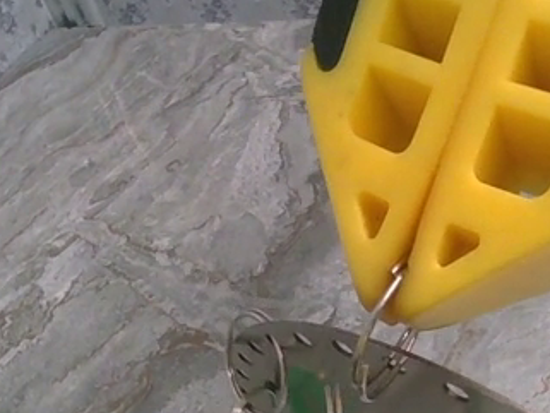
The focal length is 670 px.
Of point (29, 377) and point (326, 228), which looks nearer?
point (29, 377)

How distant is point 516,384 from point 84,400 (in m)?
0.238

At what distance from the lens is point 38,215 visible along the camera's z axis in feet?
1.743

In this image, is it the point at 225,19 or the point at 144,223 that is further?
the point at 225,19

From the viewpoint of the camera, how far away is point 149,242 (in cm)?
47.8

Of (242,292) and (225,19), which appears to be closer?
(242,292)

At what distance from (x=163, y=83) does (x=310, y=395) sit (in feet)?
1.823

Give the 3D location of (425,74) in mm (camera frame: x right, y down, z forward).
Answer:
(20, -18, 89)

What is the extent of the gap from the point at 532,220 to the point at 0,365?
1.334 ft

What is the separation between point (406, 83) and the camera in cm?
9.1

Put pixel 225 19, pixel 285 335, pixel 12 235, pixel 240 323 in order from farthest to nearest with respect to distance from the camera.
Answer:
1. pixel 225 19
2. pixel 12 235
3. pixel 240 323
4. pixel 285 335

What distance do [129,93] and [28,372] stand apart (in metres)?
0.311

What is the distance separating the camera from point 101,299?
44.5cm

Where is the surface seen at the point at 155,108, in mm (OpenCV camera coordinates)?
(-106, -87, 612)

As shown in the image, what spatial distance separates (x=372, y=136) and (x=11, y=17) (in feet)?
2.585

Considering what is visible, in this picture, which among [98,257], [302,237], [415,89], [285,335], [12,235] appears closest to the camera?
[415,89]

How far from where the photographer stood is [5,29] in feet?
2.576

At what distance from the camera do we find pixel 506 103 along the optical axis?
83 millimetres

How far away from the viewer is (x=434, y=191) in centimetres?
8.9

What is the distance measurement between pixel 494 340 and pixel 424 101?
29.0cm

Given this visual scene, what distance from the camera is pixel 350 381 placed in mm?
112

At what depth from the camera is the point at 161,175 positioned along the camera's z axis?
0.534m

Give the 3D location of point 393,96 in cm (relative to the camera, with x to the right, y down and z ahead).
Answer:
(1.7, -1.6, 9.7)
